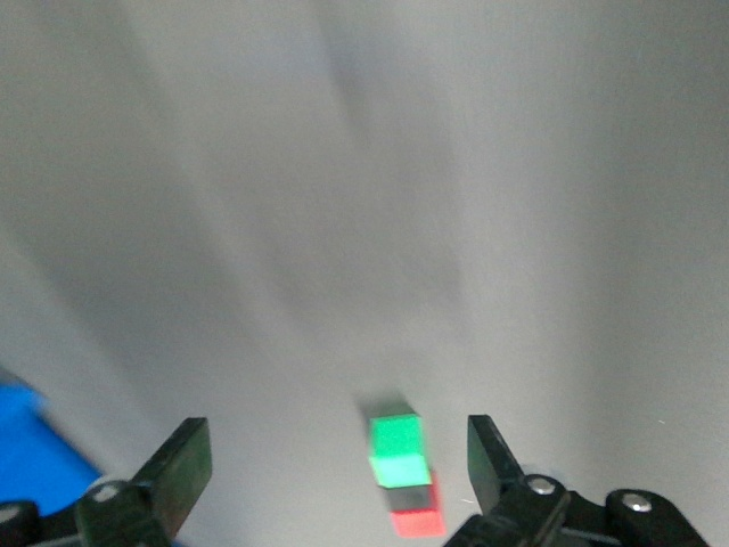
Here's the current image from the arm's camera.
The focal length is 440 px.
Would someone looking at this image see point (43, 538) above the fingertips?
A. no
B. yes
A
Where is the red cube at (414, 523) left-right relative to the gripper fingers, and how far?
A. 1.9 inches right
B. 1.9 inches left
A
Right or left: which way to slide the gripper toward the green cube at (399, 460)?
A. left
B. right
B
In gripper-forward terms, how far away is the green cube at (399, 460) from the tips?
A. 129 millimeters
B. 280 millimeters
A
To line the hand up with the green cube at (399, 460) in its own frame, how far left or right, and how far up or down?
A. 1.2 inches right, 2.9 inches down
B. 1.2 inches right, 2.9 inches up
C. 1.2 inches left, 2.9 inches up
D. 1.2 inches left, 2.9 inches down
A
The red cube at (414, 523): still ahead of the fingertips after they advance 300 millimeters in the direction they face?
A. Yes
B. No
B
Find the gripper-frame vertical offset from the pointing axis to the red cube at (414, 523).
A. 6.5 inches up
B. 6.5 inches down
B
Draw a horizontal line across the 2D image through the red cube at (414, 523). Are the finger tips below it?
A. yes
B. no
B
